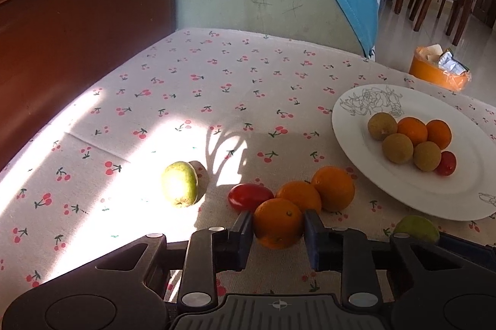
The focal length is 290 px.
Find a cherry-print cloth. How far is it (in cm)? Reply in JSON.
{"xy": [234, 103], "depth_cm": 29.1}
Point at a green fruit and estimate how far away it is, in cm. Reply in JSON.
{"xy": [179, 179], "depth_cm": 18.3}
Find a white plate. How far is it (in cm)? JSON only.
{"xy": [474, 191], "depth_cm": 22.5}
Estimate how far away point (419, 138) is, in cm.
25.2
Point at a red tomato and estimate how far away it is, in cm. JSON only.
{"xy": [243, 196], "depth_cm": 18.9}
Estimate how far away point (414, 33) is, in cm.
182.4
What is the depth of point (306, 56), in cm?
39.9
